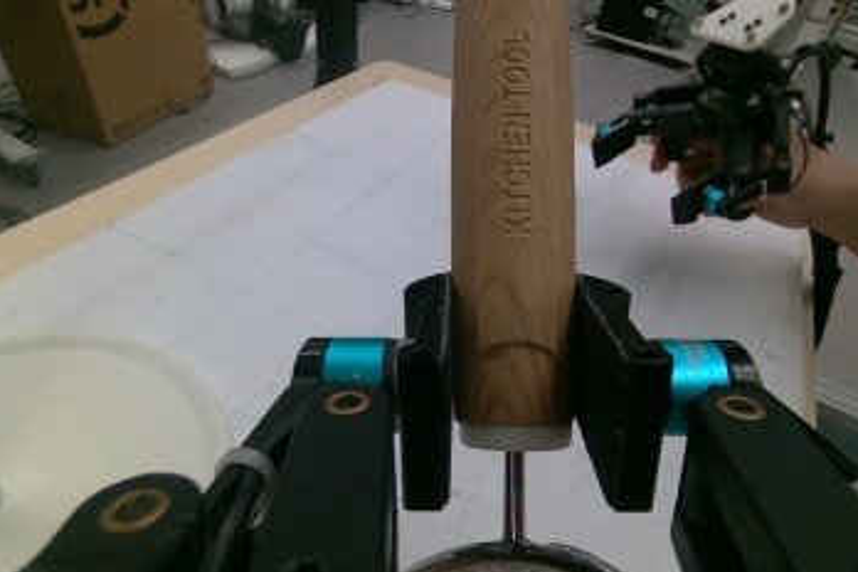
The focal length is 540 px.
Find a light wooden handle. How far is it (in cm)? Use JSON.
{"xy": [514, 267], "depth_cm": 9.8}
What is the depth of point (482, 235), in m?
0.10
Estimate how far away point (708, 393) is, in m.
0.08
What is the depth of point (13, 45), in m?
1.52
